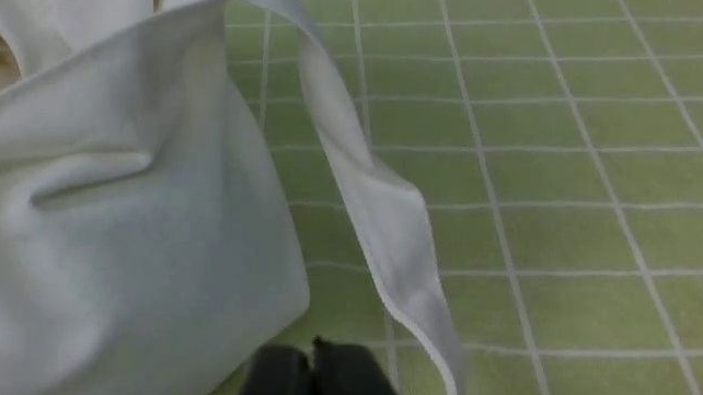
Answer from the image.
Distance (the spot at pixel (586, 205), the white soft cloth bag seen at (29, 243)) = 22 centimeters
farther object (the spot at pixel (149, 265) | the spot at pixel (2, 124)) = the spot at pixel (149, 265)
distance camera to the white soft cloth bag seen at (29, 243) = 24 centimeters
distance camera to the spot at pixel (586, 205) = 38 centimeters
